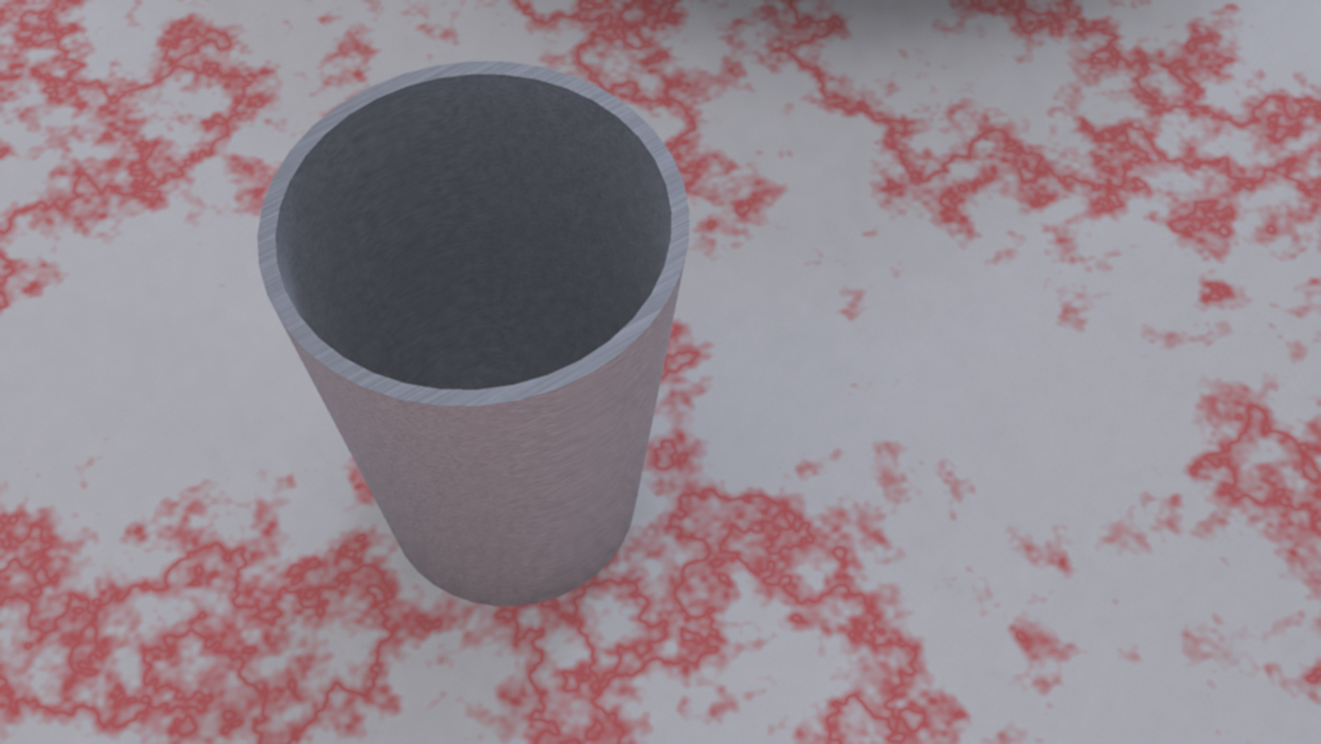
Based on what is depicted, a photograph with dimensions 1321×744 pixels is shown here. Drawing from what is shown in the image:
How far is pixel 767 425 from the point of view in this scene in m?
0.424

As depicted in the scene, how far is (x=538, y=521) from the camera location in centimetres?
36.5

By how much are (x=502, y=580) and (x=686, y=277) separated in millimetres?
90

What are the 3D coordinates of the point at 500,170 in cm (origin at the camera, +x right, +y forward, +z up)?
(-3.0, 37.5, 3.7)

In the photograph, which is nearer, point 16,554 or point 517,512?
point 517,512

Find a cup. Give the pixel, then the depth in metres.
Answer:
(485, 290), 0.399 metres

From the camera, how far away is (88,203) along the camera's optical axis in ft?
1.502

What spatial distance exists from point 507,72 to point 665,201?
0.039 m

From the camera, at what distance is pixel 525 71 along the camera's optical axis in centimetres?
35.7

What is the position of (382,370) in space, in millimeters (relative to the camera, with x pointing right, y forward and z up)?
(-54, 395, 0)

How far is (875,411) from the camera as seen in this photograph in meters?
0.426

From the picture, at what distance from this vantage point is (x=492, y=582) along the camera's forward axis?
15.33 inches

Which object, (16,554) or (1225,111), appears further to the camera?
(1225,111)

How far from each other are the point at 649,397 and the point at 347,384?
58 millimetres

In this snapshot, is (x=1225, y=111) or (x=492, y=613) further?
(x=1225, y=111)

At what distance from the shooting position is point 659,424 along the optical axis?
42.4 centimetres

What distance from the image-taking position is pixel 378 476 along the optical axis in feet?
1.183

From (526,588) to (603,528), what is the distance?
2.1 cm
